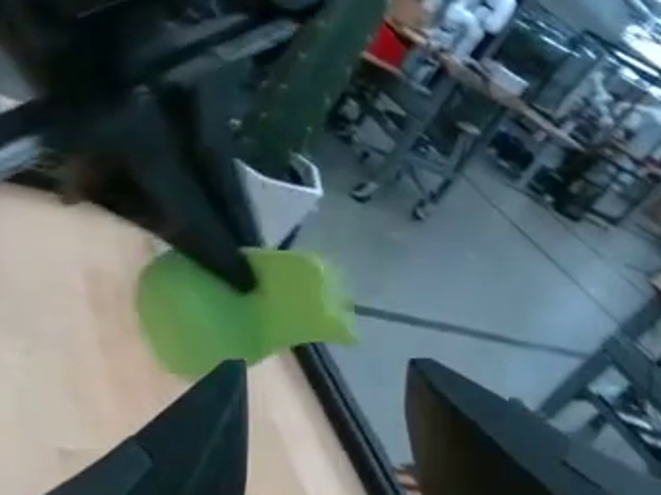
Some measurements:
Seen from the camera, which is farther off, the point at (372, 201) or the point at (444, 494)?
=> the point at (372, 201)
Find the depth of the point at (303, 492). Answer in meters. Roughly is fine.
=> 0.5 m
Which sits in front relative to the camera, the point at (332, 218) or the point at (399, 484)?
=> the point at (399, 484)
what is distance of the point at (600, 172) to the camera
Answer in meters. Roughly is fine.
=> 5.1 m
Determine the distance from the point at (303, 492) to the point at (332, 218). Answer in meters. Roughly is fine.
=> 2.9 m
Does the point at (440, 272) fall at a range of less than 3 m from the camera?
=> no
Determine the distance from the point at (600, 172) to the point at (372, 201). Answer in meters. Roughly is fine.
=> 2.2 m
